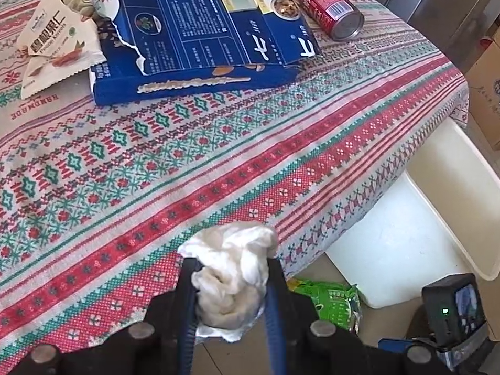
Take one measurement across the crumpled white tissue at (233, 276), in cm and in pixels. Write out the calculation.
Real span ≈ 4.3 cm
Edge pixels: (223, 224), (244, 333)
Apparent span = √((244 − 223)² + (333 − 224)²) = 111 px
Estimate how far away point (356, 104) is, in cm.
29.2
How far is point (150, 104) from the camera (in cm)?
23.3
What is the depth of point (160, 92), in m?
0.232
